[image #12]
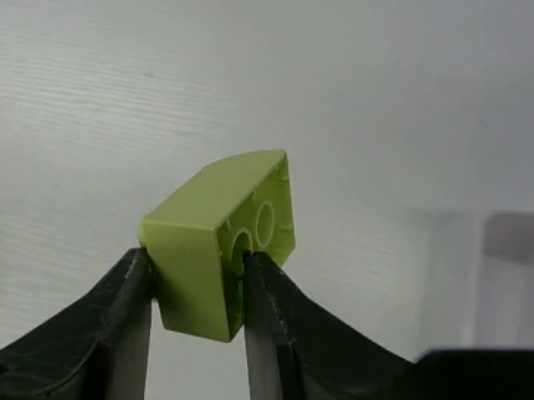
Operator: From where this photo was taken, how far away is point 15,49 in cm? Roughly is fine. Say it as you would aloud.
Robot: Thirty-two centimetres.
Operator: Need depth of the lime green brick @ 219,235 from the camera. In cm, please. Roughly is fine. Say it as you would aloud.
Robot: Fourteen centimetres.
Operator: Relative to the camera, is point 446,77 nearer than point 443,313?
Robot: No.
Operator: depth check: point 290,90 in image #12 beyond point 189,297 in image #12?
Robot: Yes.
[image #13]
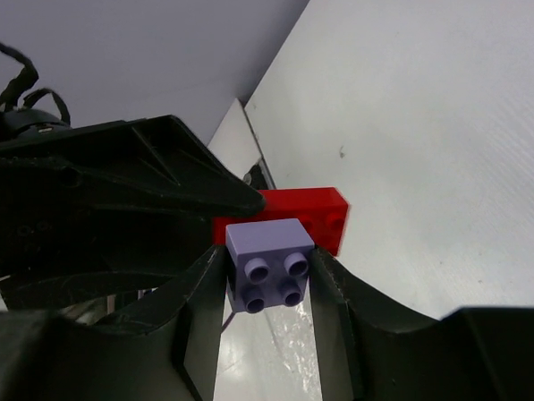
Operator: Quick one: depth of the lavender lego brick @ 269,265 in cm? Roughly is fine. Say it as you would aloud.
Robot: Thirteen centimetres.
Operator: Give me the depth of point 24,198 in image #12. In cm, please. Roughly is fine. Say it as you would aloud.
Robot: Thirty-one centimetres.
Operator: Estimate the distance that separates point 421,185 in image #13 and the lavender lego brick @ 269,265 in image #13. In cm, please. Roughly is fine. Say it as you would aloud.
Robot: Thirty centimetres.
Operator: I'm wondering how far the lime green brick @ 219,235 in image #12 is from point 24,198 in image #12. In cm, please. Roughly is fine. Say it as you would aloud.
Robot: Twenty-two centimetres.
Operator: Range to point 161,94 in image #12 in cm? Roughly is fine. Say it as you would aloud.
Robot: Thirty-two centimetres.
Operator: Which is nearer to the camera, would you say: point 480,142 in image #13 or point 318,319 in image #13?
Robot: Point 318,319 in image #13.
